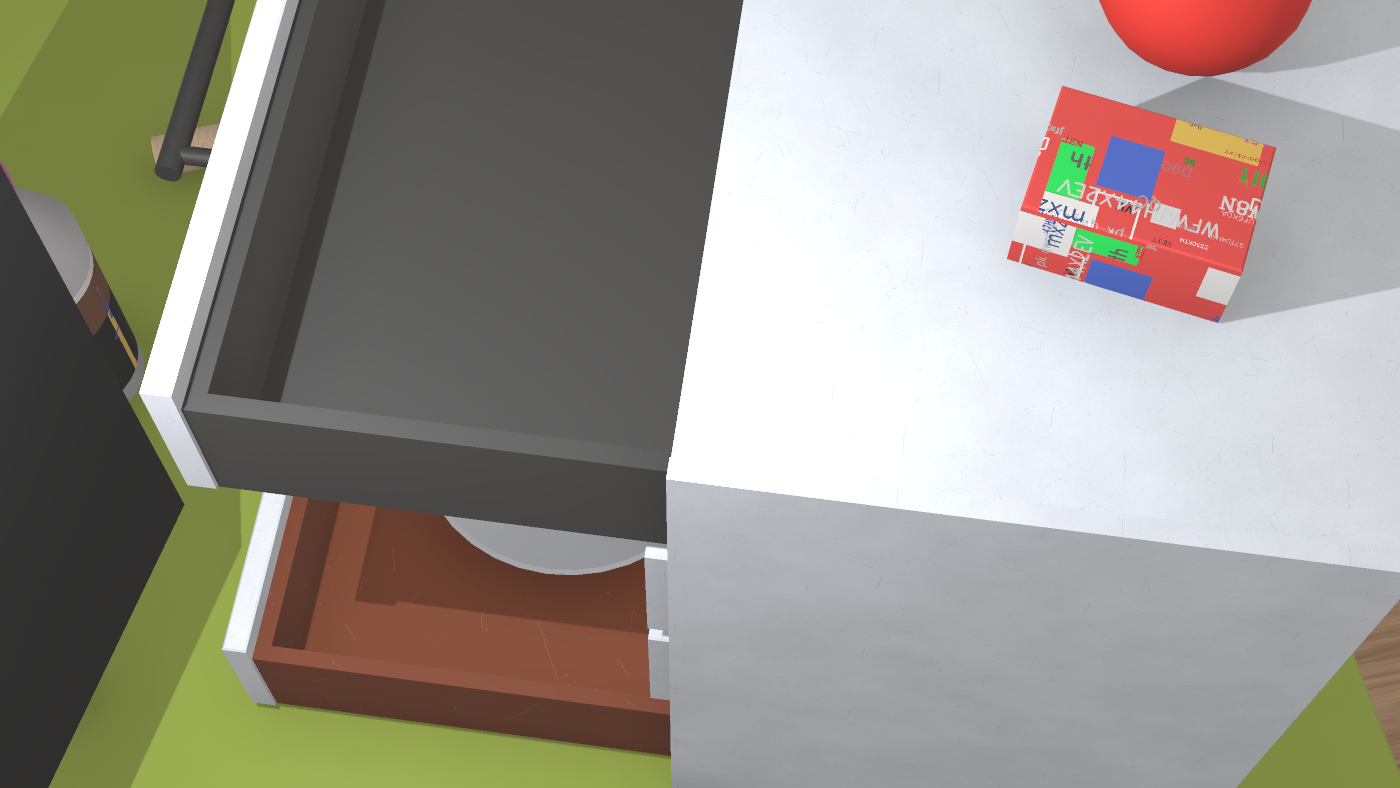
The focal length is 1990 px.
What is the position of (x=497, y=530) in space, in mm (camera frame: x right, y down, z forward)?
(-110, 74, 1078)

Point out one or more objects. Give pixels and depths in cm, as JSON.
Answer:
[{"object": "box", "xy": [1142, 204], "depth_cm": 70.9}]

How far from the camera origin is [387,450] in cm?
74.6

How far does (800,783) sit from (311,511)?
0.290m

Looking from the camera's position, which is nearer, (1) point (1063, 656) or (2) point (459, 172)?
(1) point (1063, 656)

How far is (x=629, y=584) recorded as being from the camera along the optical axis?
1.080m

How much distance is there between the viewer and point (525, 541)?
107.7 centimetres

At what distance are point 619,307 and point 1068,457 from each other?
218 mm

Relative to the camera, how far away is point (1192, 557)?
697 millimetres

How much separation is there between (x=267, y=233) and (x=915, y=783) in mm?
417

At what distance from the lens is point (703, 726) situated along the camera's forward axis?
36.97 inches

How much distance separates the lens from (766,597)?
78.4cm

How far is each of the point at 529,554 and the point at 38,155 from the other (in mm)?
419

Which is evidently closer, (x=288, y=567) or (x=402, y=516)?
(x=288, y=567)

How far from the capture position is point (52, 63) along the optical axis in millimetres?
1252

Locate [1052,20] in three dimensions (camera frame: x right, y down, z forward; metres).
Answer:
(0.140, -0.149, 0.793)

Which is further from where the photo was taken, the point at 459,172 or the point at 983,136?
the point at 459,172

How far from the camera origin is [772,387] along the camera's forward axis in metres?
0.716
